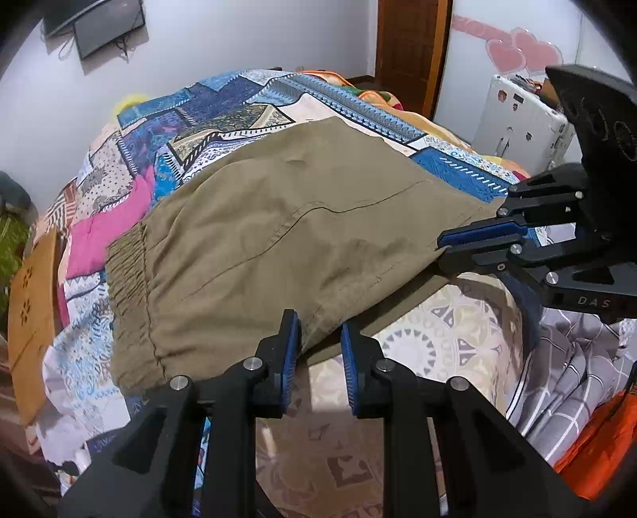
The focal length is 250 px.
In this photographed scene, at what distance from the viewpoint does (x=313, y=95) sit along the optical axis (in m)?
0.48

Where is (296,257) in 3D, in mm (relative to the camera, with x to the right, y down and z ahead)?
(-13, 0, 146)

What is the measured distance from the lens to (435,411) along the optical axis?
6.0cm

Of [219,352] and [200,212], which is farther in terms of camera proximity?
[200,212]

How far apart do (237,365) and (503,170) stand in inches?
17.11

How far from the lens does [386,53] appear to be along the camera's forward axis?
5.420 feet

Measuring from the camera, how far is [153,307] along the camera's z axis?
0.14 meters

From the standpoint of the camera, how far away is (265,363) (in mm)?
77

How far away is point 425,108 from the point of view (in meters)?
1.22

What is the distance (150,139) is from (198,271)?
0.58 meters

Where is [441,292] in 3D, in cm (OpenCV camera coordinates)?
(7.6, 2.2, 13.7)

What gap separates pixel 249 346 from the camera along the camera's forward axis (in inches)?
4.77

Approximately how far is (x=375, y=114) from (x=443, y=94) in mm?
1137

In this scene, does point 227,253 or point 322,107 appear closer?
point 227,253

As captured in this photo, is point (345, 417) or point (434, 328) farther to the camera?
point (434, 328)

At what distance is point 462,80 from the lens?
0.92 meters

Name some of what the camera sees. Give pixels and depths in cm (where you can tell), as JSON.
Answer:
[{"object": "bedspread", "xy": [255, 104], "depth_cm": 46.0}, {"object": "pink cloth", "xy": [104, 235]}, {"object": "mandala-print sheet", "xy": [434, 339], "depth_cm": 11.7}]

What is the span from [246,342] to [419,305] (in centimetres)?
10.0
